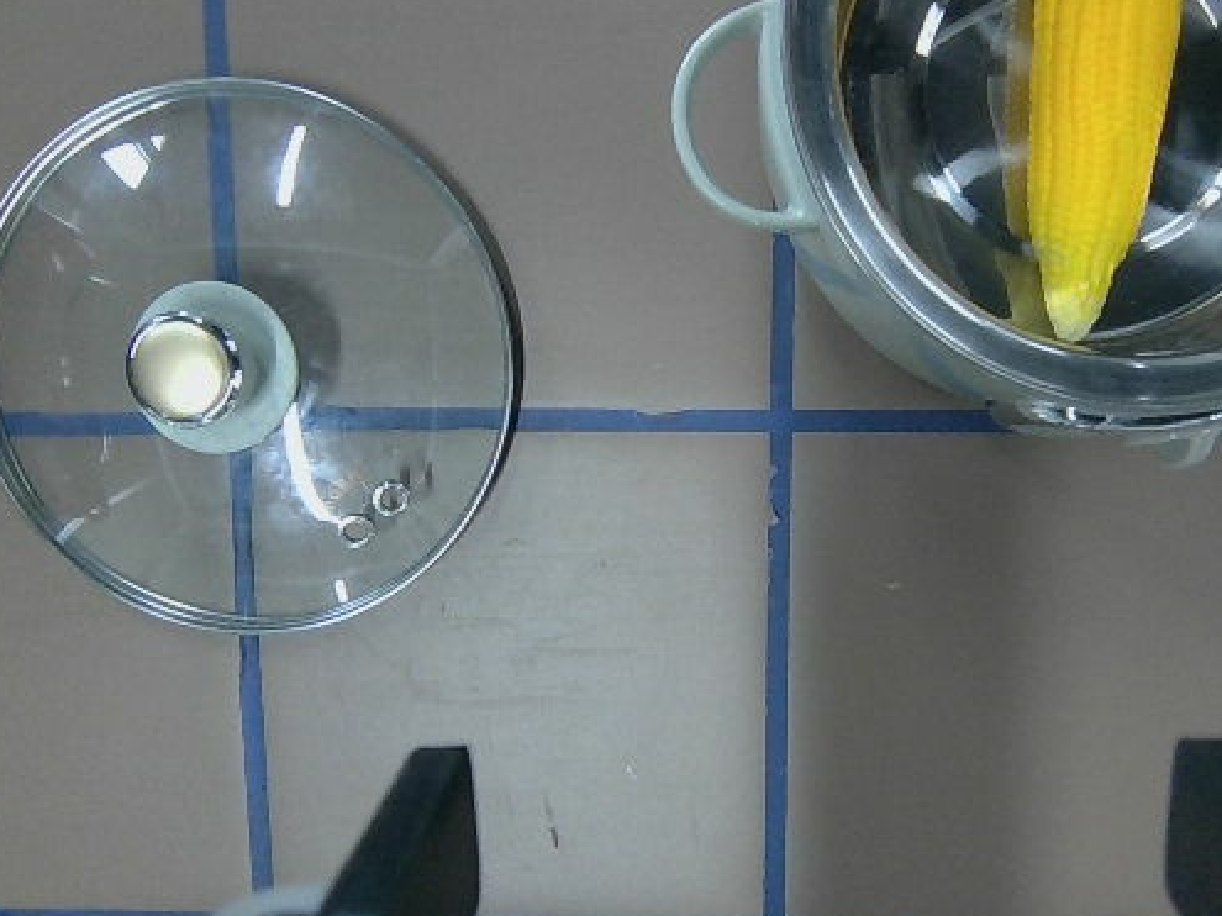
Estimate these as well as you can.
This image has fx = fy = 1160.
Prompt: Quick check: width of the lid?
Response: 22.7 centimetres.

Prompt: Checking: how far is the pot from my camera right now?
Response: 33.9 centimetres.

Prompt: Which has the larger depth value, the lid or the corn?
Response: The lid.

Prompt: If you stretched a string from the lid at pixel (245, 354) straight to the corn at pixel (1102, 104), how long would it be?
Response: 32.9 centimetres.

